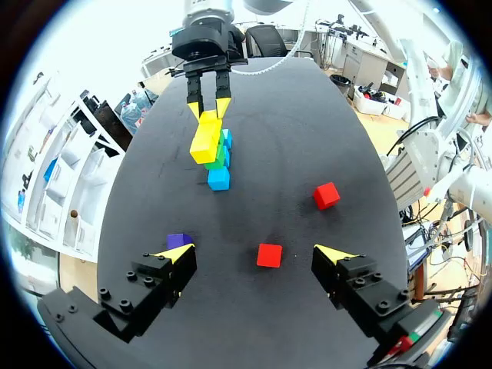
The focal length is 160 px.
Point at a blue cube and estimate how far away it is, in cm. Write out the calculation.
Pixel: (219, 177)
Opposite edges: (218, 169), (218, 190)
Span in pixels = 190 - 169 = 21 px
True span ≈ 3.6 cm
Distance = focal length × true span / span in pixels = 160 × 3.6 / 21 = 27.4 cm
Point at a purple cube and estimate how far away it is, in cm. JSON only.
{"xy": [178, 240], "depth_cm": 21.8}
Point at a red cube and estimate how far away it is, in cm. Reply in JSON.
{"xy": [327, 196], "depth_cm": 22.6}
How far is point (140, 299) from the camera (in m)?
0.039
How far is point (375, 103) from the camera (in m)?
1.258
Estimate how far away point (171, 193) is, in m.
0.292
